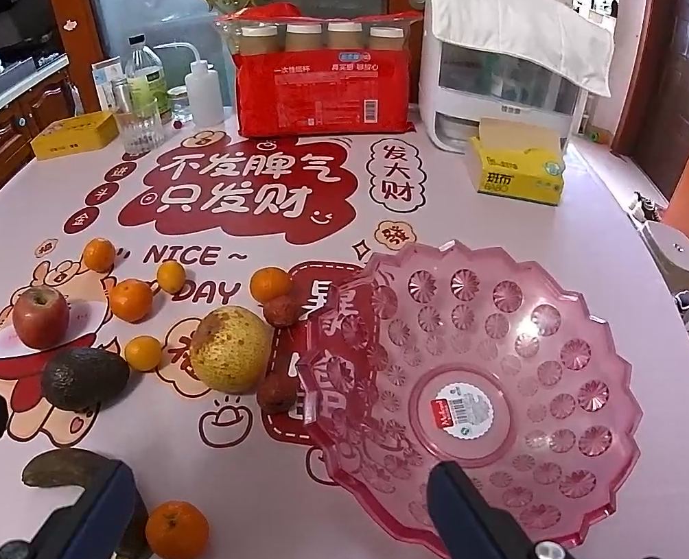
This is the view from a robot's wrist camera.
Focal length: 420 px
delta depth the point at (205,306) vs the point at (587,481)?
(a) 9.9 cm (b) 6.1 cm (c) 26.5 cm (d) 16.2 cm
d
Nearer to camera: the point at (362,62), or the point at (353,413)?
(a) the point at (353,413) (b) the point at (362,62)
a
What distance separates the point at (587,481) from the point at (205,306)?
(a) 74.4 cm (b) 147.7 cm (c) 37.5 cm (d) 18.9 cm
c
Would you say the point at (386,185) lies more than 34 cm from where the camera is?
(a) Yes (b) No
a
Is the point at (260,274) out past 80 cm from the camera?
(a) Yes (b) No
b
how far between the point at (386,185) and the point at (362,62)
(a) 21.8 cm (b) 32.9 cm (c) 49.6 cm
a
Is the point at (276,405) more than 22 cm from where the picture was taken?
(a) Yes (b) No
a
